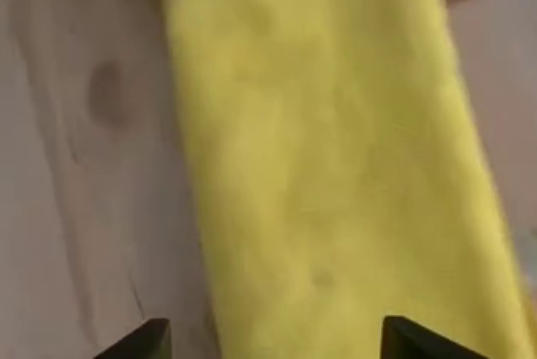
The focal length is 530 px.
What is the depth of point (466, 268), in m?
0.155
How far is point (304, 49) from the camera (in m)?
0.181
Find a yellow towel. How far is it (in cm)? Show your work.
Pixel: (349, 218)
Endpoints: (203, 238), (492, 186)
Size in pixels = √((492 − 203)² + (238 − 186)²) = 294 px
Actual size ≈ 9.1 cm
Distance from the camera = focal length × actual size / size in pixels = 530 × 9.1 / 294 = 16.4 cm
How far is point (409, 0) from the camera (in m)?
0.173
